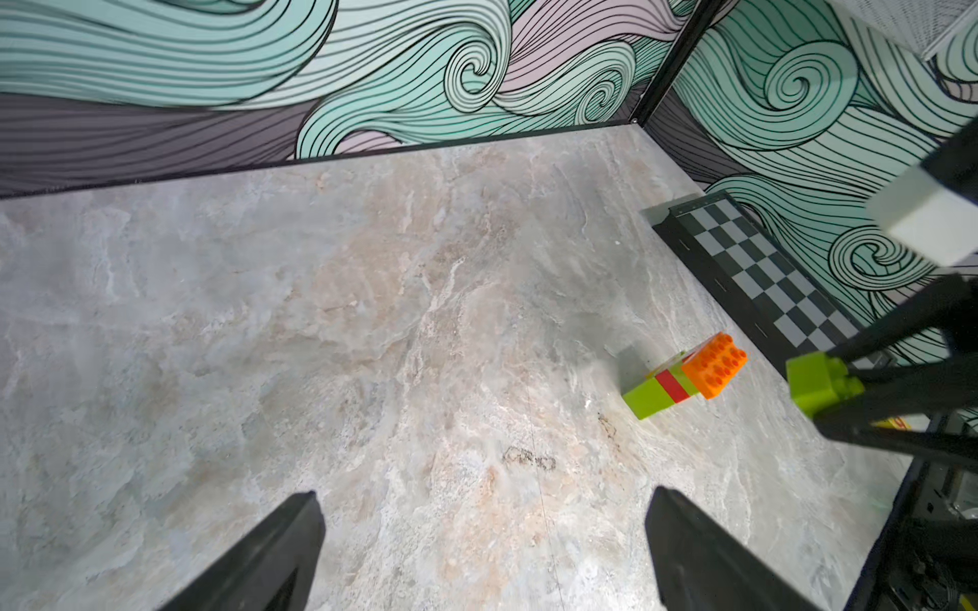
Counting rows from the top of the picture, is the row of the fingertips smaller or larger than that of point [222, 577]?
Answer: The row number is smaller for the fingertips.
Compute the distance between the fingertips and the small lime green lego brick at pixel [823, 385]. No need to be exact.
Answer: Looks like 9 in.
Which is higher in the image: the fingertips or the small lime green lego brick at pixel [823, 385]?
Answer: The small lime green lego brick at pixel [823, 385] is higher in the image.
